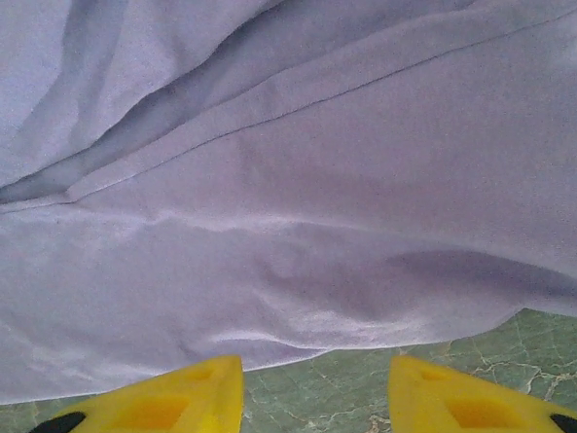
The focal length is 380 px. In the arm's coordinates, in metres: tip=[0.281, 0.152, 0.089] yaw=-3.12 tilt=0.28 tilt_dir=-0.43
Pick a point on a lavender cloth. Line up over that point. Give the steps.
Lavender cloth: pixel (273, 182)
Where the gripper would land: (360, 258)
Gap right in the picture ≈ -0.036 m
Gap up in the picture ≈ 0.031 m
Picture right, in the arm's axes = (cos(yaw), sin(yaw)) = (cos(-3.12), sin(-3.12)) = (-1.000, -0.022)
Picture up, in the arm's axes = (-sin(yaw), cos(yaw)) = (0.022, -1.000)
Move = gap right × picture right + gap up × picture up = -0.036 × (-1.000, -0.022) + 0.031 × (0.022, -1.000) = (0.037, -0.030) m
Target = tip + move = (0.281, 0.152) + (0.037, -0.030) = (0.318, 0.122) m
Length of the move = √(0.037² + (-0.030)²) = 0.048 m
Lined up already (within 0.02 m)? 0.048 ≥ 0.02, so no
